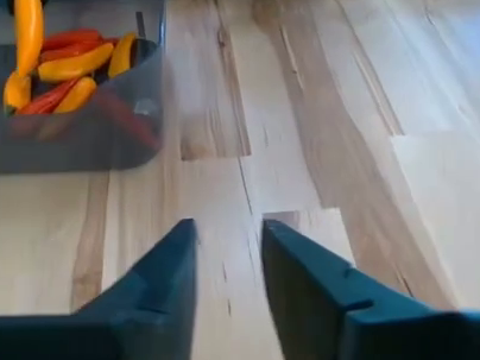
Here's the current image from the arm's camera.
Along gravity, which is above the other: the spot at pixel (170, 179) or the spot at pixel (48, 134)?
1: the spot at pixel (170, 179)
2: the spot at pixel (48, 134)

2: the spot at pixel (48, 134)

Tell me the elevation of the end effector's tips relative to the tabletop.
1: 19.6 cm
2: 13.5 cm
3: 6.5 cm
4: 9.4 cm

4: 9.4 cm

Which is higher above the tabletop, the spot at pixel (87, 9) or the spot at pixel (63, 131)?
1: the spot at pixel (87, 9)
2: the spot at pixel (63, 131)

2: the spot at pixel (63, 131)

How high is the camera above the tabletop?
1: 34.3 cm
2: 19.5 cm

2: 19.5 cm

